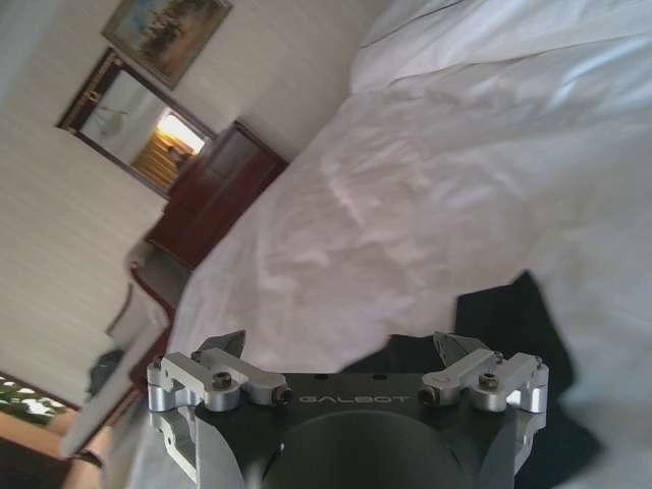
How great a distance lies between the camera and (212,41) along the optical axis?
2.973 meters

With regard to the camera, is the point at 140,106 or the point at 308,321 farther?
the point at 140,106

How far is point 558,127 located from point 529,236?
0.501 ft

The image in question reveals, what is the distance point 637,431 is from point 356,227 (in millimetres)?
487

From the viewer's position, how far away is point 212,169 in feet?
9.449

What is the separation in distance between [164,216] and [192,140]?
67.8 cm

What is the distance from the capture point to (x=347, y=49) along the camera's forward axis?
10.281ft

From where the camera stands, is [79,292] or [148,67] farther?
[79,292]

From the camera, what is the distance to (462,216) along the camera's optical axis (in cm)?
47.5

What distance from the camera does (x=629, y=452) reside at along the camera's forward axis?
220 mm

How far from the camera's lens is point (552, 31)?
502 mm

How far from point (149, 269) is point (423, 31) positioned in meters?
2.656

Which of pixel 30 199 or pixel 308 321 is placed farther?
pixel 30 199

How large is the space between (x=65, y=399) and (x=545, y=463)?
4.615 m

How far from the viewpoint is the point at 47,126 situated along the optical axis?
2.999 metres

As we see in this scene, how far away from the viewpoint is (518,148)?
18.33 inches

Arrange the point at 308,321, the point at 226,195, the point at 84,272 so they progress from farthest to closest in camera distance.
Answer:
the point at 84,272
the point at 226,195
the point at 308,321

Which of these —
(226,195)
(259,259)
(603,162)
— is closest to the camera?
(603,162)

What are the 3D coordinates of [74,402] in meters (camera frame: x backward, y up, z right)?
(-3.834, -1.511, -2.387)

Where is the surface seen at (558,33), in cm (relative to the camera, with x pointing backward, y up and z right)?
(-49.6, 26.9, 29.8)

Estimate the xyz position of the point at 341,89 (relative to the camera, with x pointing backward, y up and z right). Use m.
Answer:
(-3.224, 1.281, 0.167)

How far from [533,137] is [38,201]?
12.150 feet

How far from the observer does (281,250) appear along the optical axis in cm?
90.8
